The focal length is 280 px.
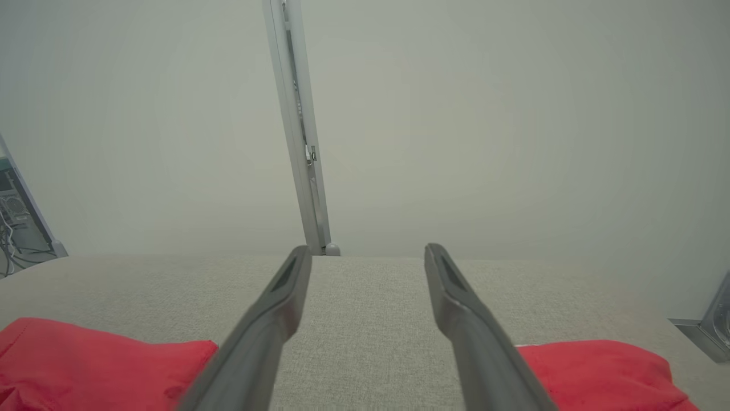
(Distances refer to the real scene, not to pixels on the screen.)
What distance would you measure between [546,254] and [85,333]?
0.802 m

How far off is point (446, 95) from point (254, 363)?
62.8 cm

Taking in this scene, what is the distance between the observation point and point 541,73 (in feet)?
1.723

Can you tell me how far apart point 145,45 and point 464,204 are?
2.761 ft

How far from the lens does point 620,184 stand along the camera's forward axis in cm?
56.8

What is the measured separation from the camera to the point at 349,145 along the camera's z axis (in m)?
0.663

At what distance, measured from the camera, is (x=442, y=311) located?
0.278 ft

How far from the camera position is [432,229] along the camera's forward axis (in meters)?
0.705

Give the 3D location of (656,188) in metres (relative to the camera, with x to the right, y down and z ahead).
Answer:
(0.599, -0.080, 0.553)

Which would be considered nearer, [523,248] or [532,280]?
[532,280]

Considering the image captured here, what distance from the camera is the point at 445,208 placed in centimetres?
67.4

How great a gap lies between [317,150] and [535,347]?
59.4 centimetres

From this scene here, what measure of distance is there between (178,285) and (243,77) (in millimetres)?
482

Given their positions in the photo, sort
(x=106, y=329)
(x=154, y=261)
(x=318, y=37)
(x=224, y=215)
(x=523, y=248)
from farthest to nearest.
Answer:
(x=224, y=215) > (x=523, y=248) > (x=318, y=37) > (x=154, y=261) > (x=106, y=329)

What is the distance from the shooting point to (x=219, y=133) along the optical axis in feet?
2.303

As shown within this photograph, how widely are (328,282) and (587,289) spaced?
0.340 meters

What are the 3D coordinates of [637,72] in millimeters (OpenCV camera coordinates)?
(496, -281, 484)

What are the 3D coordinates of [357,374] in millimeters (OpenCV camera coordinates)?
(-6, 130, 249)

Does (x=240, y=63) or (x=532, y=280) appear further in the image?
(x=240, y=63)

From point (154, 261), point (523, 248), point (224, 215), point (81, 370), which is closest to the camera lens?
point (81, 370)

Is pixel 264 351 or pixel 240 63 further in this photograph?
pixel 240 63

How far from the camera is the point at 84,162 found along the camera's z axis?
0.822 m

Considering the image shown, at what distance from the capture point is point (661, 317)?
307 mm
